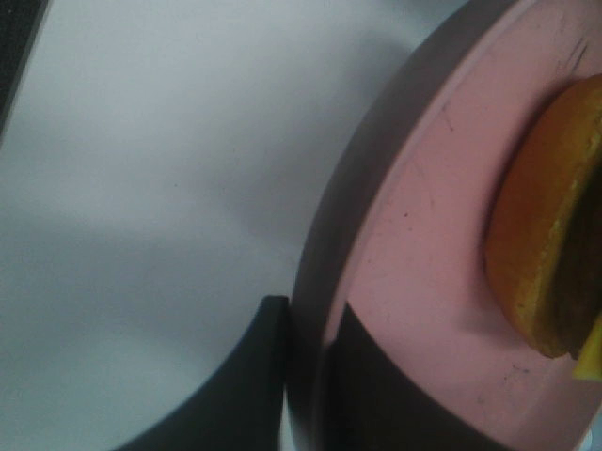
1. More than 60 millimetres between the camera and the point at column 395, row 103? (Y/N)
Y
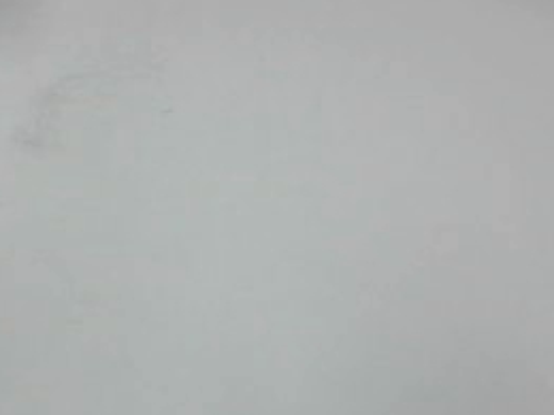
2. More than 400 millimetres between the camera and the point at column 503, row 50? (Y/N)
Y
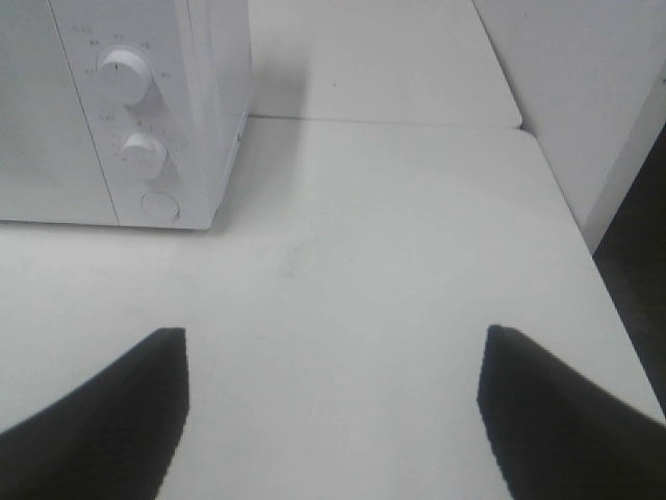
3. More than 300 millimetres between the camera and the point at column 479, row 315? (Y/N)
Y
